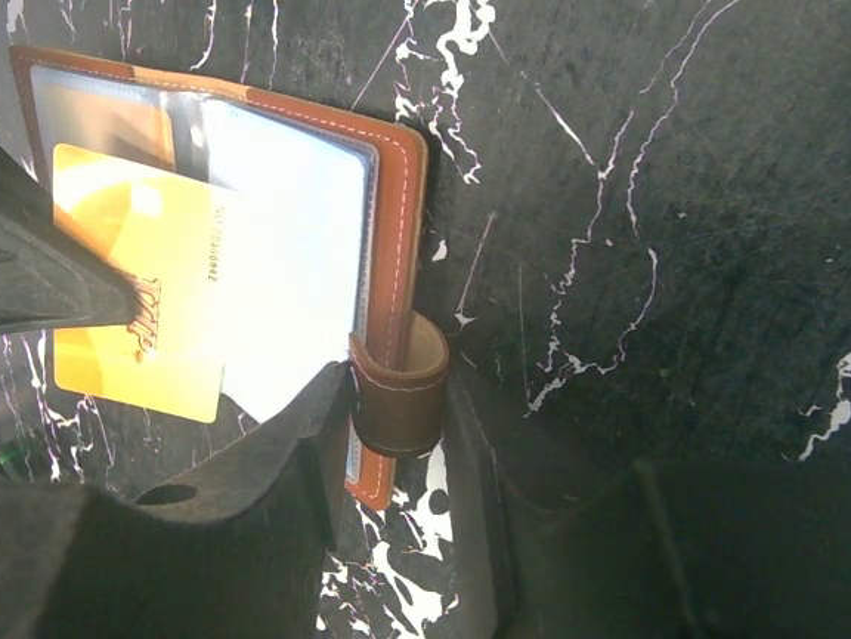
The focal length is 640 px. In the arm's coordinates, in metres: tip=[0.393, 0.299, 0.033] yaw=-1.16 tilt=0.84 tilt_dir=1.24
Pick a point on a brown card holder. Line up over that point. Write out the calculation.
Brown card holder: at (401, 349)
Spot straight below the gripper: (370, 366)
Offset right in the image ≈ 0.008 m
Offset up in the image ≈ 0.006 m
Image right, in the arm's axes = (cos(yaw), sin(yaw)) = (cos(-1.16), sin(-1.16)) = (0.399, -0.917)
Image up, in the arm's axes = (-sin(yaw), cos(yaw)) = (0.917, 0.399)
Move = offset right · image right + offset up · image up = 0.008 · (0.399, -0.917) + 0.006 · (0.917, 0.399) = (0.009, -0.005) m
New position = tip + move = (0.393, 0.299) + (0.009, -0.005) = (0.402, 0.294) m
Distance to move = √(0.009² + (-0.005)²) = 0.010 m
Already lined up (within 0.02 m)? 0.010 < 0.02, so yes
